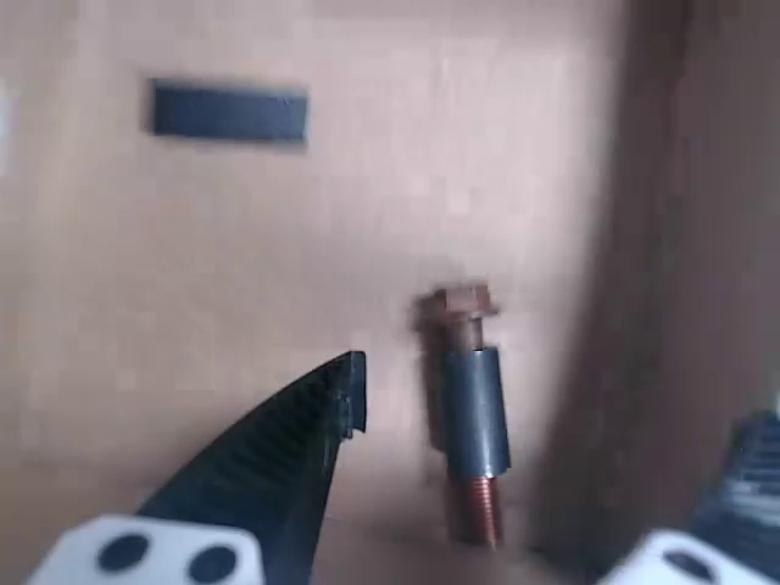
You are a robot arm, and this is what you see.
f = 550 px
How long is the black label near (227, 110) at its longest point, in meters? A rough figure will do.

About 0.05 m

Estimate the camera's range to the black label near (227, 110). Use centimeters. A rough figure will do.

About 17 cm

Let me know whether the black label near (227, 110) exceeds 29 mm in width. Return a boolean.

False

